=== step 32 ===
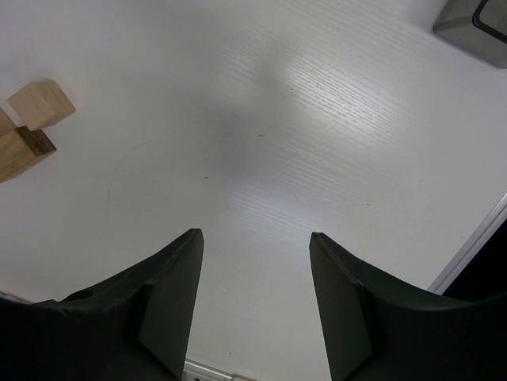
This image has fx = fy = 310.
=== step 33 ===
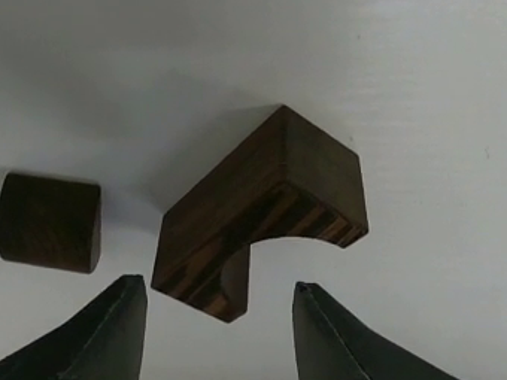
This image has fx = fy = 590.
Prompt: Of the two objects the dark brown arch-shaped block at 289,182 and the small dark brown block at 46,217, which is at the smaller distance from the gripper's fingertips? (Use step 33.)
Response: dark brown arch-shaped block

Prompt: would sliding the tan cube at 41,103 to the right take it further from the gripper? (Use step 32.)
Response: no

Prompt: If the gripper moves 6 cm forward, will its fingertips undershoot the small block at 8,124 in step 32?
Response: yes

